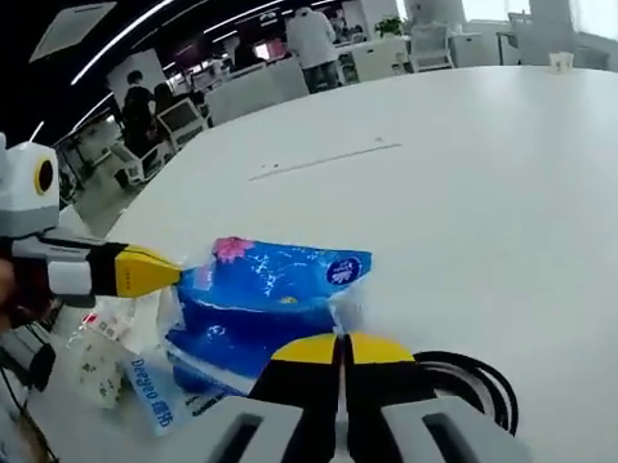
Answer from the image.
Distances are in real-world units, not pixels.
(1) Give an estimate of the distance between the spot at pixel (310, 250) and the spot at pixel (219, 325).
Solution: 7.4 centimetres
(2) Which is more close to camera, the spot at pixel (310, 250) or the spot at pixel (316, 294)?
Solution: The spot at pixel (316, 294)
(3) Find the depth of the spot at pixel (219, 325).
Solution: 14.8 centimetres
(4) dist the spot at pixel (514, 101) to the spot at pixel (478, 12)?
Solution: 364.0 centimetres
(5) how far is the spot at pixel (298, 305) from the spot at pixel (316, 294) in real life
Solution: 1.8 centimetres
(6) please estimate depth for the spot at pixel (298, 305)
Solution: 13.2 centimetres
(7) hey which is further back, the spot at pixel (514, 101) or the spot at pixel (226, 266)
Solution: The spot at pixel (514, 101)
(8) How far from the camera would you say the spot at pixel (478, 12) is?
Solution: 222.0 centimetres
